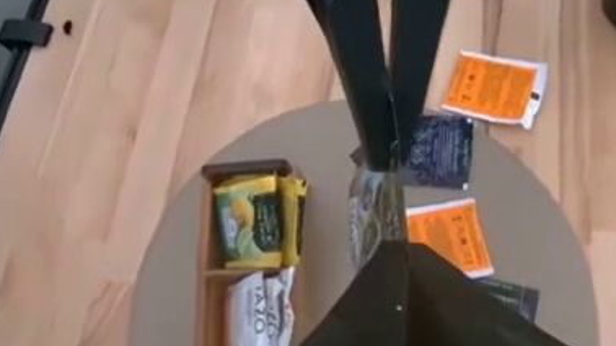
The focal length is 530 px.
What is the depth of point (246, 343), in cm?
37.3
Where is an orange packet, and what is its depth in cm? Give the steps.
Pixel: (497, 85)
Endpoints: (451, 81), (541, 97)
Size in pixels = sqrt((541 - 451)^2 + (97 - 81)^2) = 91 px
Real size ≈ 8.0 cm
Depth = focal length * real size / size in pixels = 530 * 8.0 / 91 = 46.6 cm
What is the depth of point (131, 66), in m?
0.536
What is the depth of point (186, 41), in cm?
53.8
